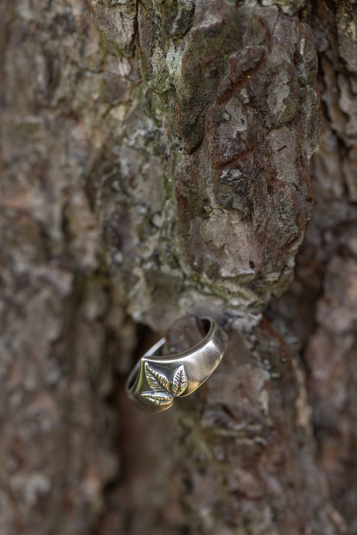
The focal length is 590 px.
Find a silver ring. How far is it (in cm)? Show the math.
Pixel: (175, 370)
Endpoints: (131, 399), (226, 336)
Size in the image = √((226 - 131)² + (399 - 336)²) = 114 px
Real size ≈ 2.1 cm
Depth = focal length × real size / size in the image = 590 × 2.1 / 114 = 10.9 cm
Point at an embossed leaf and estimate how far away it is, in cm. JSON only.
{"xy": [179, 381], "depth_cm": 11.1}
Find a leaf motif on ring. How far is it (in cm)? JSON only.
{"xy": [164, 385], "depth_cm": 11.1}
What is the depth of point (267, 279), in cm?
12.1
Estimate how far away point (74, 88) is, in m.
0.14
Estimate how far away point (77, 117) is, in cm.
14.2
